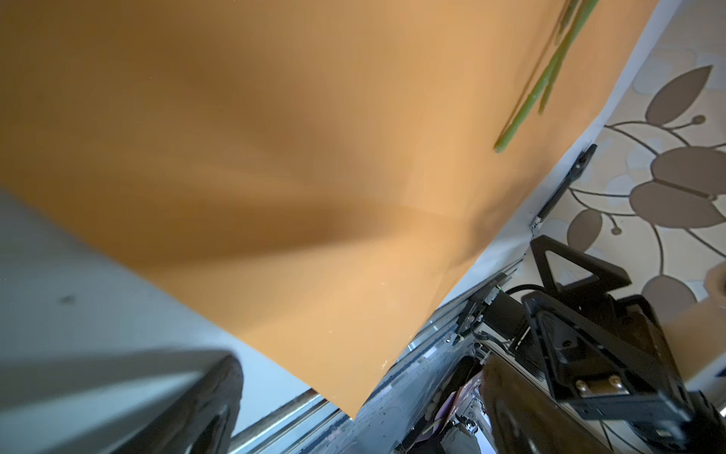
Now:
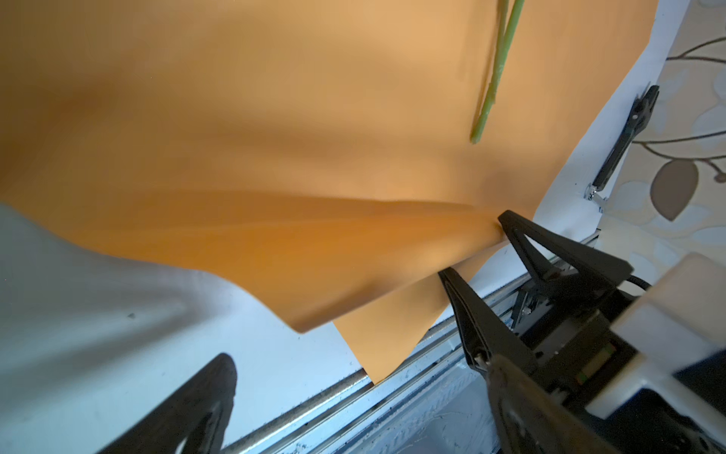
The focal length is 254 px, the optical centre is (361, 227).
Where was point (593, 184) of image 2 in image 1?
[538, 215]
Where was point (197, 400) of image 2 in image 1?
on the gripper
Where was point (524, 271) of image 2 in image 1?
[478, 282]
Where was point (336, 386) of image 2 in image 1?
[310, 391]
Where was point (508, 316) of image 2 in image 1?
[454, 321]
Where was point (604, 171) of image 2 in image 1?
[548, 206]
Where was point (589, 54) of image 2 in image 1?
[578, 101]
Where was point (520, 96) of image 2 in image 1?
[534, 121]
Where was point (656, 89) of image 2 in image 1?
[594, 147]
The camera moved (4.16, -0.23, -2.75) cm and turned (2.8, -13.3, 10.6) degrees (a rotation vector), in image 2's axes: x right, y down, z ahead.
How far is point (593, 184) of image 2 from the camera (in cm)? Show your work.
In image 1: (538, 215)
Lens distortion: small
Without the rotation = (538, 215) rotated by (-2.8, 13.3, -10.6) degrees = (637, 180)
Parallax in x = 637 - 593 = 44 px
Pixels from centre = 637 - 361 = 276 px
Depth = (focal length × move right - pixels from centre × move ahead) / parallax = (254 × 4.16 - 276 × (-2.75)) / 44 = (1056.64 - (-759)) / 44 = 1815.64 / 44 = 41.3 cm
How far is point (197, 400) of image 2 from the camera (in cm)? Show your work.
In image 1: it moves with the camera, so can't triangulate
Depth ≈ 7.4 cm
